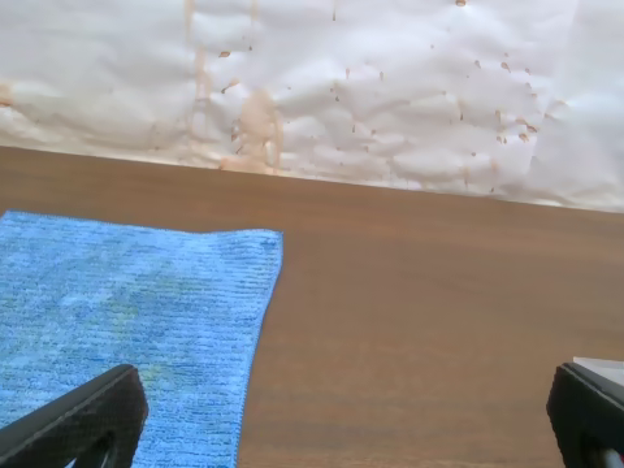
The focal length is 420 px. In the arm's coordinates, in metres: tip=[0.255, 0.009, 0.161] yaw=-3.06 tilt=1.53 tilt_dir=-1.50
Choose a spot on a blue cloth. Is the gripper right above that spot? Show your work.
Blue cloth: pixel (69, 297)
Spot straight below the gripper: below the picture
Error right in the picture ≈ -0.217 m
Error up in the picture ≈ 0.196 m
Picture right, in the arm's axes = (cos(yaw), sin(yaw)) = (cos(-3.06), sin(-3.06)) = (-0.997, -0.082)
Picture up, in the arm's axes = (-sin(yaw), cos(yaw)) = (0.082, -0.997)
Move = error right × picture right + error up × picture up = -0.217 × (-0.997, -0.082) + 0.196 × (0.082, -0.997) = (0.232, -0.178) m
New position = tip + move = (0.255, 0.009) + (0.232, -0.178) = (0.487, -0.169) m
Distance to move = √(0.232² + (-0.178)²) = 0.292 m
Lined up (within 0.02 m)? 0.292 ≥ 0.02, so no
